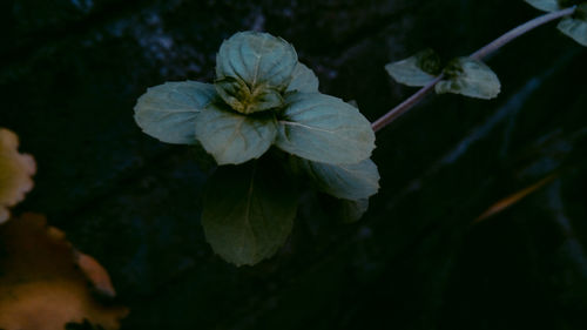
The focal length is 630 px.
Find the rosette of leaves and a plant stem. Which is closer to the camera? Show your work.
Rosette of leaves: at (262, 142), depth ~ 15.9 cm
Plant stem: at (474, 55), depth ~ 22.6 cm
Compare the depths: 15.9 < 22.6
Answer: rosette of leaves
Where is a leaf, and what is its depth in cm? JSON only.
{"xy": [248, 213], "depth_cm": 17.3}
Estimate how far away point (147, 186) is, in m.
0.256
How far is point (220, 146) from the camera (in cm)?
15.4
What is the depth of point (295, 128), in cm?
16.8
